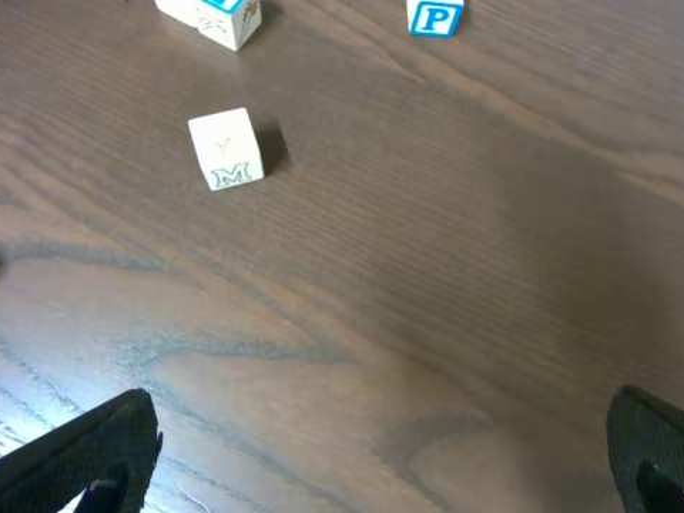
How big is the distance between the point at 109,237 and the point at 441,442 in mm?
205

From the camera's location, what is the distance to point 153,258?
25.2 cm

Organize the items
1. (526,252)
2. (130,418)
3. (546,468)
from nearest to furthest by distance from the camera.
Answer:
(130,418) < (546,468) < (526,252)

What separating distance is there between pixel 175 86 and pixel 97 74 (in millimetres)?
45

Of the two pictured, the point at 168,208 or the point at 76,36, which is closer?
the point at 168,208

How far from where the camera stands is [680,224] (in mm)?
283

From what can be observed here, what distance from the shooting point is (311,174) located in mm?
273

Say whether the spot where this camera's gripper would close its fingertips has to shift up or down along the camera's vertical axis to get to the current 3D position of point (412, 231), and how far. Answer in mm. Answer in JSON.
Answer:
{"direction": "up", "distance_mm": 49}

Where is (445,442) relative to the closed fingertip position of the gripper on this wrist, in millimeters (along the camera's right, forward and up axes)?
(47, 141, -62)

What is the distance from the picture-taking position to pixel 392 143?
0.929ft

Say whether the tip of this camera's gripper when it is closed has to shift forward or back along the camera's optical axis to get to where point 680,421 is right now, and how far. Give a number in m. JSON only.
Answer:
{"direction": "back", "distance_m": 0.023}

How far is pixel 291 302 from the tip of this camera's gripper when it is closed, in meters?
0.160

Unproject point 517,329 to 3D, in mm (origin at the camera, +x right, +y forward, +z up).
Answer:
(100, 255, -42)

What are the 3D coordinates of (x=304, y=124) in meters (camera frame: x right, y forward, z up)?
(-0.022, 0.282, 0.080)

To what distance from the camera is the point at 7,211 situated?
0.253 m

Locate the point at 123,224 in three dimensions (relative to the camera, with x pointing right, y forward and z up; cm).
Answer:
(-11.7, 25.6, 1.7)

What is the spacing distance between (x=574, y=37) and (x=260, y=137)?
23.8 cm

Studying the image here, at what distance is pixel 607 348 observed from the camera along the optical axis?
256 millimetres

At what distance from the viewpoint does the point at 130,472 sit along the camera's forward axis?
9.2 cm

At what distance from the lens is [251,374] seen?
239 millimetres

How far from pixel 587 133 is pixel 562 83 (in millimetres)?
41

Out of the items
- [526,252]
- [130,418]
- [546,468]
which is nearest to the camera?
[130,418]

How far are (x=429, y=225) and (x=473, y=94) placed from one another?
10.0cm

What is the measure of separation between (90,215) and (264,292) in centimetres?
10.2

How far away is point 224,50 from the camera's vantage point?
0.292 metres

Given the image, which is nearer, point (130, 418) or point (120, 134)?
point (130, 418)

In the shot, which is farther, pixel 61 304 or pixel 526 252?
pixel 526 252
